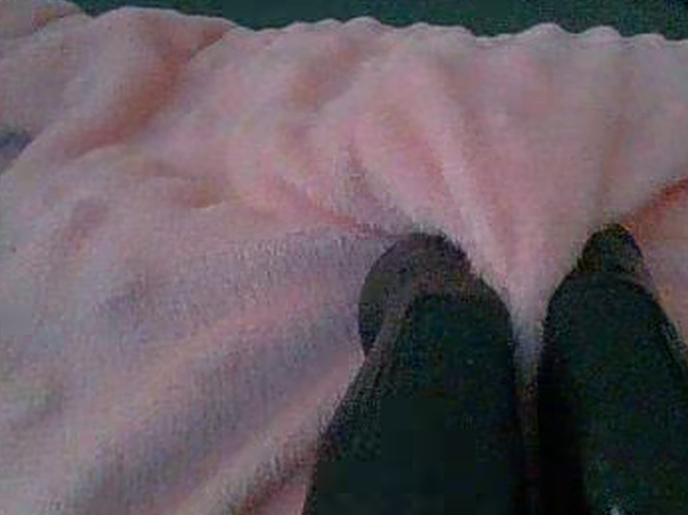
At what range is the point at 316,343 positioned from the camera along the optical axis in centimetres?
10.0

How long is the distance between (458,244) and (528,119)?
0.091ft

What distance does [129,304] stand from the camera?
0.11 meters

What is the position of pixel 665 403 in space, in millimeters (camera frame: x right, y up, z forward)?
(26, -12, 62)

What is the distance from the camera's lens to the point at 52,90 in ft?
0.55

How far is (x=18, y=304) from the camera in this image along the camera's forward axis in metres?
0.12

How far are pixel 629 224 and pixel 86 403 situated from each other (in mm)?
73

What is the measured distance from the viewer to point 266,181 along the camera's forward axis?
0.12 m

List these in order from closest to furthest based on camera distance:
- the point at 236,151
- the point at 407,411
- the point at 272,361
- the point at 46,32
the point at 407,411, the point at 272,361, the point at 236,151, the point at 46,32

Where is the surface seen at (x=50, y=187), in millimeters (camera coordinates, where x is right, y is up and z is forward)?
(-47, 12, 136)

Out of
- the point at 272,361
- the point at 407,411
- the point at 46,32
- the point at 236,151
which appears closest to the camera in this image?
the point at 407,411

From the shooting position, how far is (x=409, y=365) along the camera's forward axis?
2.63 inches

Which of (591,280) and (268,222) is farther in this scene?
(268,222)

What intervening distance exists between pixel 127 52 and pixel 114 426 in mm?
105

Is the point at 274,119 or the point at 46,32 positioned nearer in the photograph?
the point at 274,119

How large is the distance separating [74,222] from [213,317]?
3.2 centimetres

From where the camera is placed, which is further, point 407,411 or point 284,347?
point 284,347

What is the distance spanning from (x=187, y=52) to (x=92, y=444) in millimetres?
113

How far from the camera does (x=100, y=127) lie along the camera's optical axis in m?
0.15

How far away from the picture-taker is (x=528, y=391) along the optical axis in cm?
7.4

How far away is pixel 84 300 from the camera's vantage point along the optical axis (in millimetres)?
111

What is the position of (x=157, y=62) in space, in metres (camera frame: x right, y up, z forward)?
(-0.040, 0.042, 0.177)
